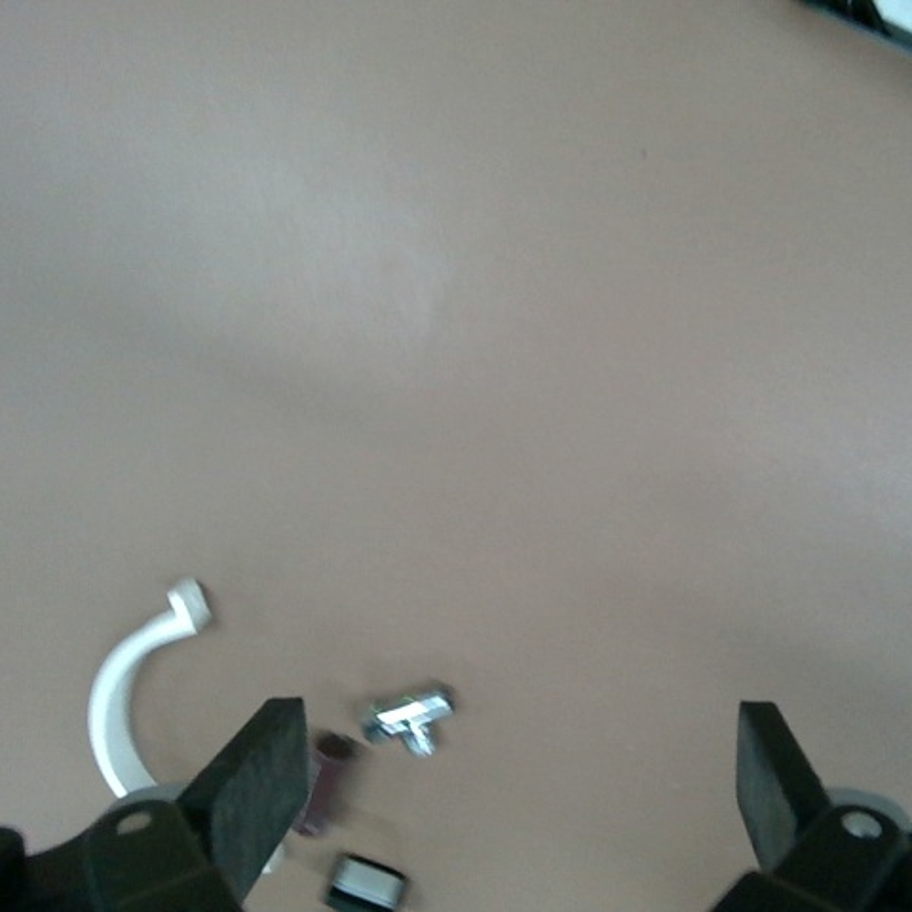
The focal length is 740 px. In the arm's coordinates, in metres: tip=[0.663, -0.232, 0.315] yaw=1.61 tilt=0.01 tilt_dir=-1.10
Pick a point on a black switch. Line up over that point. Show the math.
Black switch: pixel (365, 880)
Spot straight below the gripper: (557, 515)
Gap right in the image ≈ -0.136 m
Gap up in the image ≈ -0.247 m
Image right, in the arm's axes = (cos(yaw), sin(yaw)) = (cos(1.61), sin(1.61)) = (-0.039, 0.999)
Image up, in the arm's axes = (-sin(yaw), cos(yaw)) = (-0.999, -0.039)
Move = gap right · image right + gap up · image up = -0.136 · (-0.039, 0.999) + (-0.247) · (-0.999, -0.039) = (0.252, -0.126) m
New position = tip + move = (0.663, -0.232) + (0.252, -0.126) = (0.915, -0.358) m
Length of the move = √(0.252² + (-0.126)²) = 0.282 m
Lined up already (within 0.02 m)? 0.282 ≥ 0.02, so no
